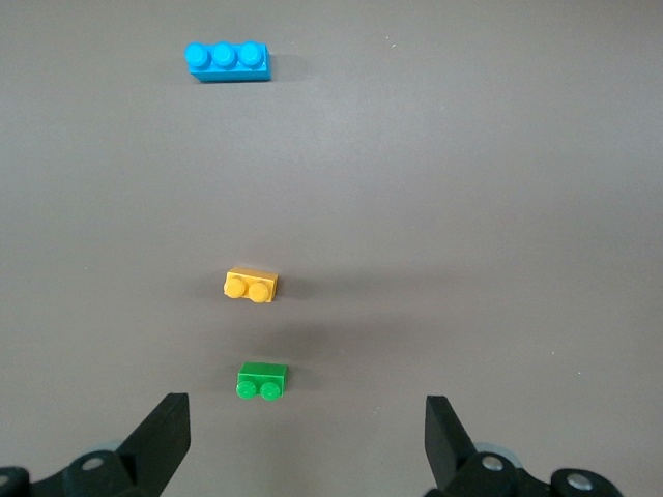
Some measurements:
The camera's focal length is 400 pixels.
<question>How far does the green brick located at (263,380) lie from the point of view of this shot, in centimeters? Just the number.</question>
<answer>54.6</answer>
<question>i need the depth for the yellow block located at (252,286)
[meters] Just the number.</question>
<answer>0.512</answer>
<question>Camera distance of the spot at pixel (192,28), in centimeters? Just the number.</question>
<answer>51.0</answer>
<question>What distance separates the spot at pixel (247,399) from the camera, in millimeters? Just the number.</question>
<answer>537</answer>
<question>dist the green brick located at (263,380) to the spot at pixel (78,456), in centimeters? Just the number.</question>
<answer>33.2</answer>
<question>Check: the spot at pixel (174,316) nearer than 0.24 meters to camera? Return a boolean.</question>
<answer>false</answer>
